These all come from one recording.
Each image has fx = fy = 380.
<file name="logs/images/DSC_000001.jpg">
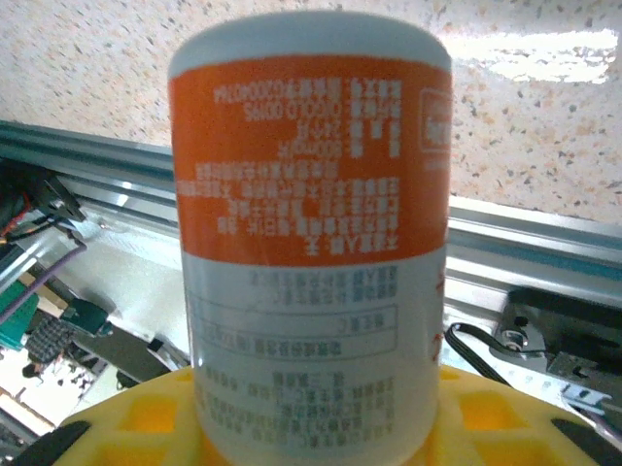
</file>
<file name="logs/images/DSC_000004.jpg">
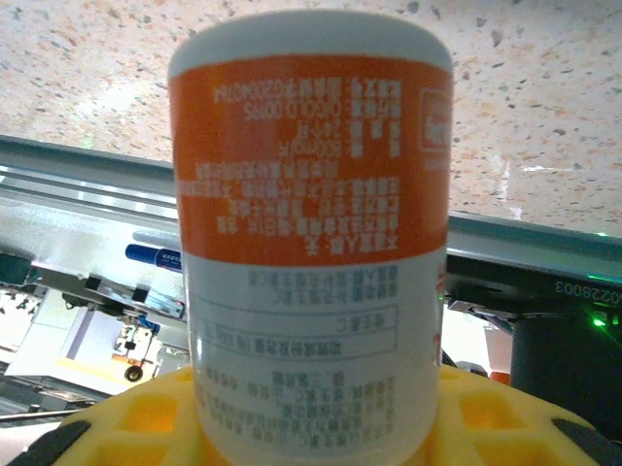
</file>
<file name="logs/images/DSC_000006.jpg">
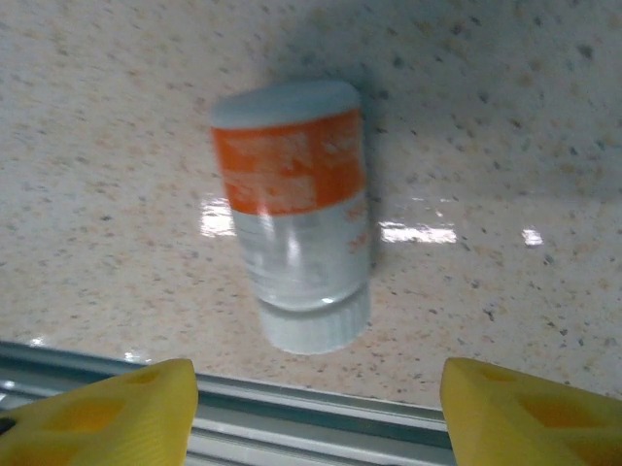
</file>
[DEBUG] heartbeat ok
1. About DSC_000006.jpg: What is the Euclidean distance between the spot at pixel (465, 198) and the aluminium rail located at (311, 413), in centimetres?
15.2 cm
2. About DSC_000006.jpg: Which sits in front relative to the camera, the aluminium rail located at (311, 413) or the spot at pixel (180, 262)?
Closer: the spot at pixel (180, 262)
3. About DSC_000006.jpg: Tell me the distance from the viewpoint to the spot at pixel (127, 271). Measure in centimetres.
I'd estimate 19.5 cm.
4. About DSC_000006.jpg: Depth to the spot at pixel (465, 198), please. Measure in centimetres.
The camera is 13.0 cm from the spot at pixel (465, 198).
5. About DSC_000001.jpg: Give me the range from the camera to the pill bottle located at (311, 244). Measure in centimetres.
The depth is 5.1 cm.
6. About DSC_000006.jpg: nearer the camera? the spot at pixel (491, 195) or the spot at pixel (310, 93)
That would be the spot at pixel (310, 93).
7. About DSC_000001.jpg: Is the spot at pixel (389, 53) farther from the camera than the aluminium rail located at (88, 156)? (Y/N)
N
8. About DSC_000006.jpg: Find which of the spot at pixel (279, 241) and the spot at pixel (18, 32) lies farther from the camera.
It's the spot at pixel (18, 32).
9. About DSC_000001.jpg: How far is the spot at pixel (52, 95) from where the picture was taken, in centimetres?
26.3 cm or so.
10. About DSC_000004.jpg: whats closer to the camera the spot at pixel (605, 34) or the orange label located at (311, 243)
The orange label located at (311, 243) is closer to the camera.
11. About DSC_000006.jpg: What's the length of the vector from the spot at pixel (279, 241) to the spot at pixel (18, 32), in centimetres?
Estimated: 13.9 cm.
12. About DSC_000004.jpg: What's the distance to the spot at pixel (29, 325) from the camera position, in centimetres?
Looks like 405.8 cm.
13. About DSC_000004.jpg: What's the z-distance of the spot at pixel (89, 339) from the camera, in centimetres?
The spot at pixel (89, 339) sits about 422.7 cm away.
